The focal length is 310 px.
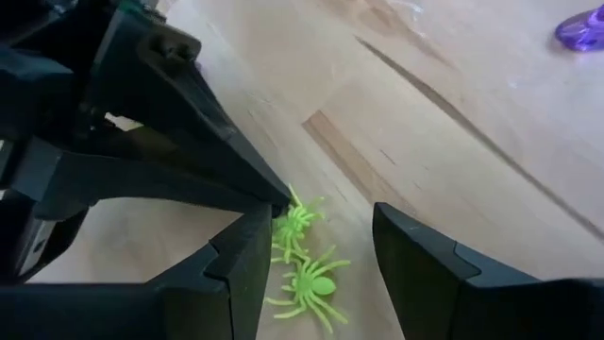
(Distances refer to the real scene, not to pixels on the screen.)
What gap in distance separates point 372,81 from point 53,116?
0.113m

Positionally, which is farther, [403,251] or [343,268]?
[343,268]

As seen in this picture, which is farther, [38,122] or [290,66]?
[290,66]

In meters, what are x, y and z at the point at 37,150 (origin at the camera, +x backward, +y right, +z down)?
(-0.093, -0.080, -0.006)

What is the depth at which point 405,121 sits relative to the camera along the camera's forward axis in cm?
11.8

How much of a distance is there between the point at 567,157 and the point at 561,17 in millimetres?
51

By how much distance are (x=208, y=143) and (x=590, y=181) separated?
12.2 cm

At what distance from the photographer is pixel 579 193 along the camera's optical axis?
0.303 feet

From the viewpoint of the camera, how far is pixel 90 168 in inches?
3.82

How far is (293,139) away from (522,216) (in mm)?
88

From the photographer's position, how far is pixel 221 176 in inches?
4.61

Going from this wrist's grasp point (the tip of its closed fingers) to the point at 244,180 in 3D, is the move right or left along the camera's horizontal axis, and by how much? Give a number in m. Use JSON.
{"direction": "left", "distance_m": 0.031}

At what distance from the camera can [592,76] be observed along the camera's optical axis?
0.099m

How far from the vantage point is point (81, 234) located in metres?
0.171

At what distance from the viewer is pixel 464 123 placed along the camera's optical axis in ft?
0.361

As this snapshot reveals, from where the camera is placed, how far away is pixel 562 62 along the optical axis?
0.338 ft

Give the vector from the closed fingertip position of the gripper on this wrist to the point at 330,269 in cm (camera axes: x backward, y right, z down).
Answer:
(-0.5, 0.1, 1.9)

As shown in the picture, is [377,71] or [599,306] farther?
[377,71]

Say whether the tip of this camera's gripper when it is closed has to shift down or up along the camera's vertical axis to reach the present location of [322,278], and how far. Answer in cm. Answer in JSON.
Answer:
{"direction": "down", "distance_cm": 2.2}

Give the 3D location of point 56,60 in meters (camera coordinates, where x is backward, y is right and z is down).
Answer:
(-0.093, -0.075, -0.033)

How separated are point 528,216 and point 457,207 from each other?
0.066 feet

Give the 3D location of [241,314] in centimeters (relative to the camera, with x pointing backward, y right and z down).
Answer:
(-6.6, -1.3, 3.2)

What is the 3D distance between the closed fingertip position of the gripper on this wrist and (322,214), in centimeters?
1.2

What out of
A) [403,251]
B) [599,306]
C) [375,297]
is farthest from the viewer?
[375,297]

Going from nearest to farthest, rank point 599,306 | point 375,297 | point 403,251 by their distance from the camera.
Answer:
point 599,306 → point 403,251 → point 375,297

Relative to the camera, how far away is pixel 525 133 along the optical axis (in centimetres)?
10.2

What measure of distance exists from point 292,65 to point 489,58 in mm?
81
